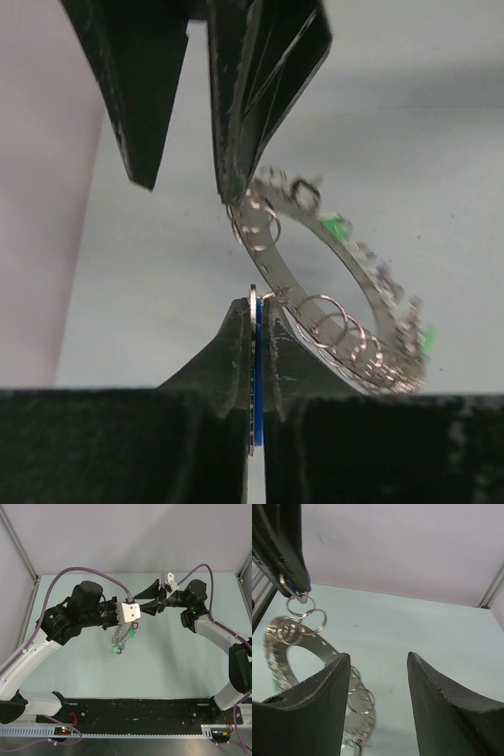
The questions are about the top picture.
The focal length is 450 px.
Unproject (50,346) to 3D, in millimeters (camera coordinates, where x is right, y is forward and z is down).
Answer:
(-309, 698, 146)

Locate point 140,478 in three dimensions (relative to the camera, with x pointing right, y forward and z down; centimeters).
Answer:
(-0.8, 3.1, 1.5)

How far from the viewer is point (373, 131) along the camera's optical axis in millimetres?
467

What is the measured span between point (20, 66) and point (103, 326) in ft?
1.20

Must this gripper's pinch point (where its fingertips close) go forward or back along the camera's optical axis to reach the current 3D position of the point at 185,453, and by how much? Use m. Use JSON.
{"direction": "back", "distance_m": 0.114}

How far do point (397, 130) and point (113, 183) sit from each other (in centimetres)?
41.1

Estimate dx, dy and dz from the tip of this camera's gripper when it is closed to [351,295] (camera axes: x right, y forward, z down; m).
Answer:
(0.098, 0.307, 0.025)

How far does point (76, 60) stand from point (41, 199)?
7.97 inches

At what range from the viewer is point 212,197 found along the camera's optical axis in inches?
22.52

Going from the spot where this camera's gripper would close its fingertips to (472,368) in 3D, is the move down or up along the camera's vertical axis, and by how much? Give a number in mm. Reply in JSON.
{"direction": "down", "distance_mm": 86}

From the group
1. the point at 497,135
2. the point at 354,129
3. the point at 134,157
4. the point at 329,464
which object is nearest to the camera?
the point at 329,464

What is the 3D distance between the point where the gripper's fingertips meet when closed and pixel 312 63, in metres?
0.11

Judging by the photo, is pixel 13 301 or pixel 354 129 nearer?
pixel 354 129

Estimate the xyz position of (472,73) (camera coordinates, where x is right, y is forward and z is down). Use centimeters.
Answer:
(20.8, 41.9, -17.0)

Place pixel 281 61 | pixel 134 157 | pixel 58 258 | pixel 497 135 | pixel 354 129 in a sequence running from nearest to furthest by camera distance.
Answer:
pixel 281 61, pixel 134 157, pixel 497 135, pixel 354 129, pixel 58 258

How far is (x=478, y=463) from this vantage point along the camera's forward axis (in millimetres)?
31

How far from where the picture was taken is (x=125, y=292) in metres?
0.64

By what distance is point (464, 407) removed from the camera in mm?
33

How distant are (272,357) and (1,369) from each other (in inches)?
26.20

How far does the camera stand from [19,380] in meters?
0.67

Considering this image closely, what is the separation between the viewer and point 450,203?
0.42 metres

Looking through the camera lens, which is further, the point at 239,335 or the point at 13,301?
the point at 13,301

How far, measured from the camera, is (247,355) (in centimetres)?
9.7

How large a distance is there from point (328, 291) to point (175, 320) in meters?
0.22

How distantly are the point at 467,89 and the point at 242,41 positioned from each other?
0.36 metres

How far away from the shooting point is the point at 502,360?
1.285 ft

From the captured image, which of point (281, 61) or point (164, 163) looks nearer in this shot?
point (281, 61)
